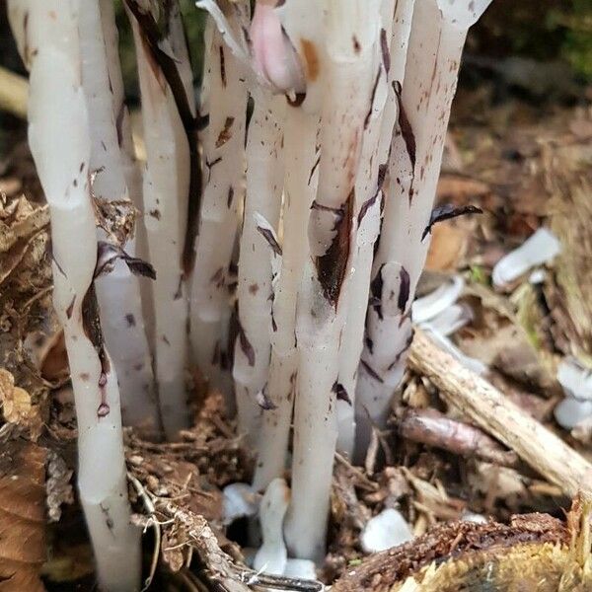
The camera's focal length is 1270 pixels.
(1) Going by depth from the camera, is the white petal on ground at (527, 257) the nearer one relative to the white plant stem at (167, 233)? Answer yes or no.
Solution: no
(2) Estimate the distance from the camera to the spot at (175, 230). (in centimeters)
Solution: ~20.6 cm
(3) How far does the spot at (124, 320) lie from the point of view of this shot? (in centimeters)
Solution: ~21.0 cm
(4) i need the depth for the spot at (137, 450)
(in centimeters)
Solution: ~21.2 cm
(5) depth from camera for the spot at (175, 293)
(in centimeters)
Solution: ~21.2 cm
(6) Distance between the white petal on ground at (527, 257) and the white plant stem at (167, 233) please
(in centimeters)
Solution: ~11.7 cm
